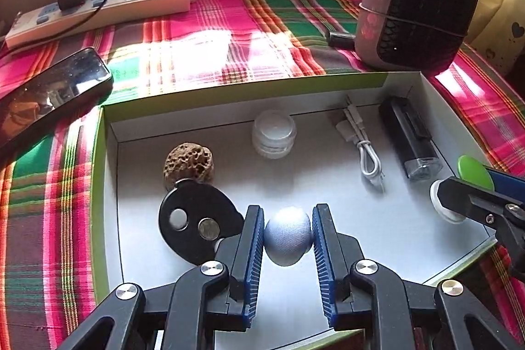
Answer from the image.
<question>Someone told to hand over the left one of the round lime-green lid at pixel x=475, y=172 and the small pale blue-grey ball at pixel x=287, y=235, as seen in this photo, gives the round lime-green lid at pixel x=475, y=172. Was that wrong?</question>
<answer>Yes</answer>
<question>Leave the leftmost of the two items and take the other. Which one gets taken, the round lime-green lid at pixel x=475, y=172 or the small pale blue-grey ball at pixel x=287, y=235?</question>
<answer>The round lime-green lid</answer>
